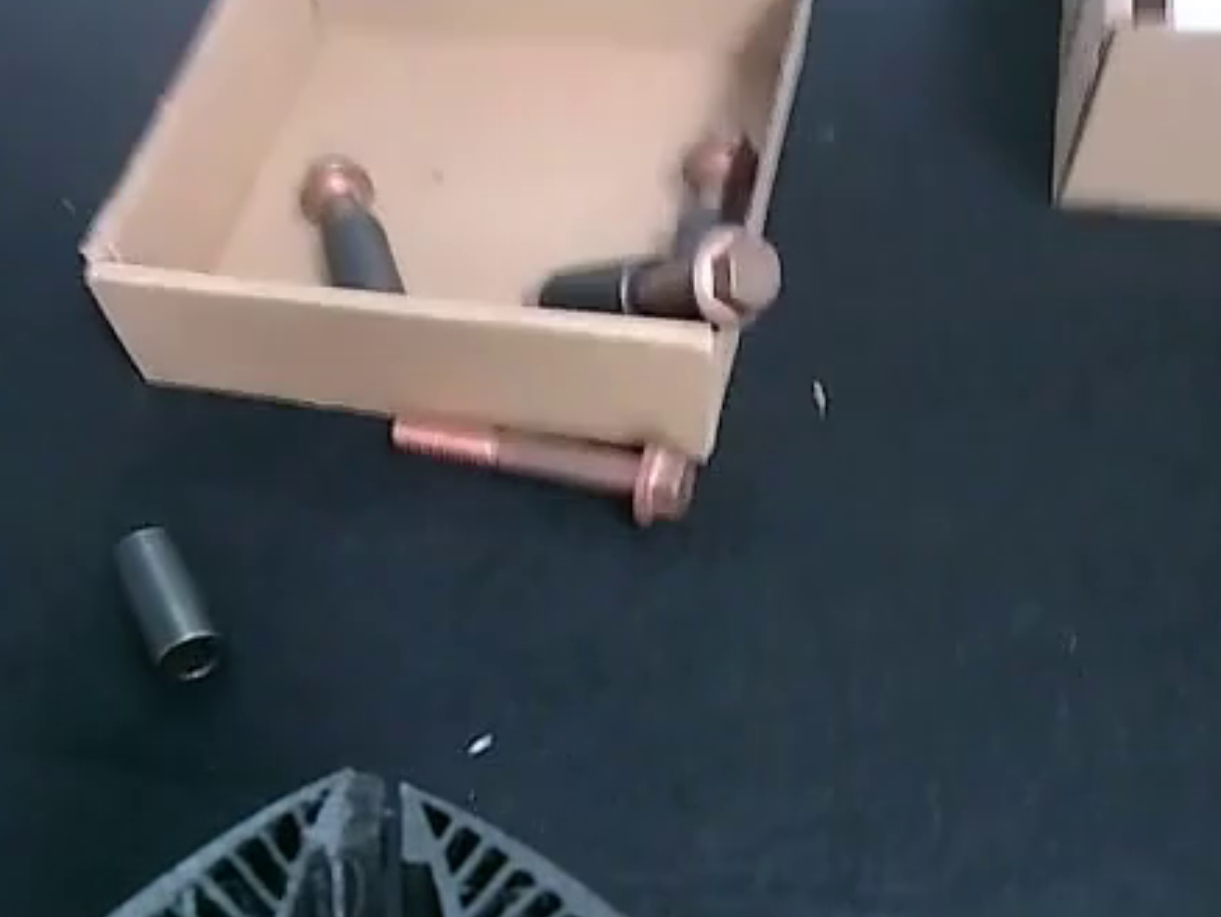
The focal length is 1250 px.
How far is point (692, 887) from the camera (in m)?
0.244
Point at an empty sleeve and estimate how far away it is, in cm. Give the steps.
Location: (174, 600)
Endpoints: (133, 534), (198, 679)
Apparent span = √((198 - 133)² + (679 - 534)²) = 159 px
Physical span ≈ 3.6 cm
Depth = focal length · physical span / apparent span = 1250 · 3.6 / 159 = 28.3 cm
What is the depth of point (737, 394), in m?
0.306
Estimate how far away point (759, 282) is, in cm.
26.2
